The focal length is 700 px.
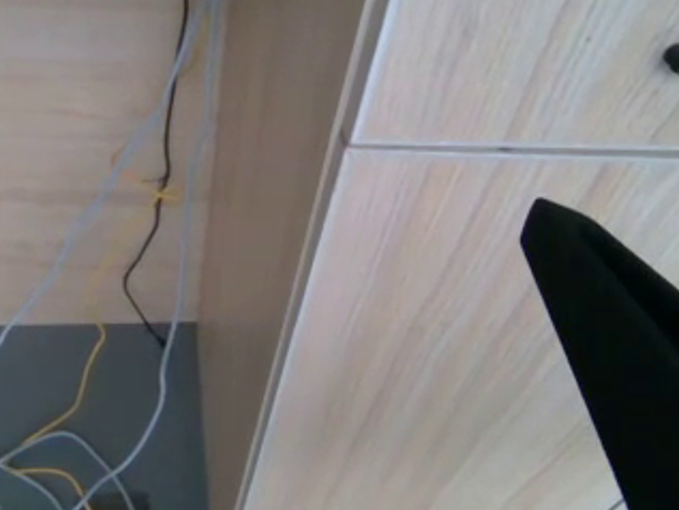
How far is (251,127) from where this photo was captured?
2.251ft

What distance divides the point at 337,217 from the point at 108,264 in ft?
2.65

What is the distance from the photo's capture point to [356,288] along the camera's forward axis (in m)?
0.53

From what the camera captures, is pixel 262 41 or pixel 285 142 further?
pixel 262 41

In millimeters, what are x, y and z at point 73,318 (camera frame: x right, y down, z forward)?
(-479, 120, 1261)

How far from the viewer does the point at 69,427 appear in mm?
1148

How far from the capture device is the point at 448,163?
44.9cm

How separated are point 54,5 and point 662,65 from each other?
69.1 cm

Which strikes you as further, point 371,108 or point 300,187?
point 300,187

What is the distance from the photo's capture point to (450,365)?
62.3 centimetres

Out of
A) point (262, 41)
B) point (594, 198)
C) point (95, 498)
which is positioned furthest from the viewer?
point (95, 498)

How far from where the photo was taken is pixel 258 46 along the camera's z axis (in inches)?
26.03

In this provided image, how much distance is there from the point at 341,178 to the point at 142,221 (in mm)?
746

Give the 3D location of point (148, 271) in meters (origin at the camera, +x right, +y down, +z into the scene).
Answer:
(-0.320, 0.031, 1.199)

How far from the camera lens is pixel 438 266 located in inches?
20.59

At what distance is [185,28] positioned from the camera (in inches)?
34.51

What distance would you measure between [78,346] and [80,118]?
1.534 ft

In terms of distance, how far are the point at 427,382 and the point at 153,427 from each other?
2.254 ft

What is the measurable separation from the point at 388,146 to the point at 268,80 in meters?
0.21

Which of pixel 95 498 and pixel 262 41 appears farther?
pixel 95 498

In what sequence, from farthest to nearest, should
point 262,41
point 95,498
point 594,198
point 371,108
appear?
1. point 95,498
2. point 262,41
3. point 594,198
4. point 371,108

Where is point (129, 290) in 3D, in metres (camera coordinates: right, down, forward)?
(-0.364, 0.066, 1.233)

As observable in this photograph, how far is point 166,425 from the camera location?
1187 millimetres
